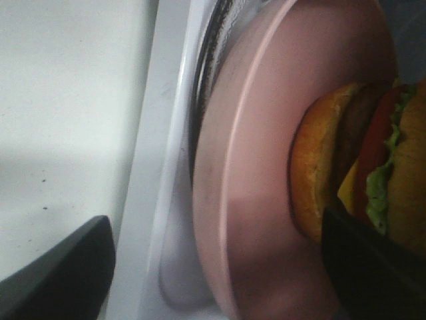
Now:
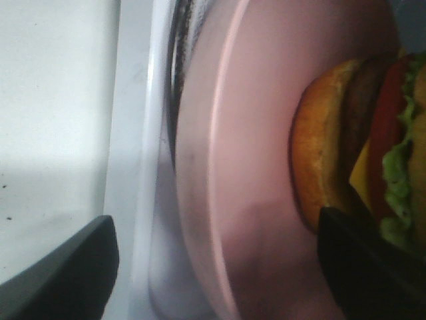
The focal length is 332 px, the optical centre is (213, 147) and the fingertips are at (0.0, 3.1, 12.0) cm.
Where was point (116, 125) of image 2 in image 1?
[142, 135]
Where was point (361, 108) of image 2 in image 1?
[355, 131]
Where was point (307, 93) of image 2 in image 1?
[309, 112]
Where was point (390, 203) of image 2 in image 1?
[370, 215]
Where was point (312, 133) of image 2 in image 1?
[310, 149]
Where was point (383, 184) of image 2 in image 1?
[365, 198]
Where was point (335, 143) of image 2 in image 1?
[329, 160]
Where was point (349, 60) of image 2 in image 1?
[349, 84]
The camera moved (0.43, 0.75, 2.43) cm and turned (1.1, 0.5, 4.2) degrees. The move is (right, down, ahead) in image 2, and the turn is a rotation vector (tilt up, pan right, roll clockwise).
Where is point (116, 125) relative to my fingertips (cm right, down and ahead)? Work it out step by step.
Match in image 1: (142, 135)
Lens distortion: small
With the camera's turn undone = (142, 135) rotated by (-1.1, -0.5, -4.2) degrees = (139, 147)
Parallax in x = 139 − 116 = 23 px
Pixels from centre = 139 − 213 = -74 px
Depth = (focal length × move right − pixels from centre × move ahead) ÷ parallax = (332 × 0.43 − (-74) × 2.43) ÷ 23 = (142.76 − (-179.82)) ÷ 23 = 322.58 ÷ 23 = 14.0 cm
Right of the camera = (x − centre x) × depth ÷ focal length = (116 − 213) × 14.0 ÷ 332 = -4.1 cm
Down from the camera = (y − centre y) × depth ÷ focal length = (125 − 147) × 14.0 ÷ 332 = -0.9 cm
Offset = (right, down, depth) − fingertips = (-4.1, -0.9, 14.0) − (0.0, 3.1, 12.0) = (-4.1, -4.0, 2.0) cm
Between the fingers? no
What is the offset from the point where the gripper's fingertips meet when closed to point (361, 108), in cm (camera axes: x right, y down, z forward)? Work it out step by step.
Match in image 1: (355, 131)
Lens distortion: small
With the camera's turn undone = (355, 131) rotated by (-1.1, -0.5, -4.2) degrees = (350, 127)
Parallax in y = 127 − 108 = 19 px
Pixels from centre = 127 − 147 = -20 px
Depth = (focal length × move down − pixels from centre × move ahead) ÷ parallax = (332 × 0.75 − (-20) × 2.43) ÷ 19 = (249 − (-48.6)) ÷ 19 = 297.6 ÷ 19 = 15.7 cm
Right of the camera = (x − centre x) × depth ÷ focal length = (361 − 213) × 15.7 ÷ 332 = 7.0 cm
Down from the camera = (y − centre y) × depth ÷ focal length = (108 − 147) × 15.7 ÷ 332 = -1.8 cm
Offset = (right, down, depth) − fingertips = (7.0, -1.8, 15.7) − (0.0, 3.1, 12.0) = (7.0, -4.9, 3.7) cm
Between the fingers? no
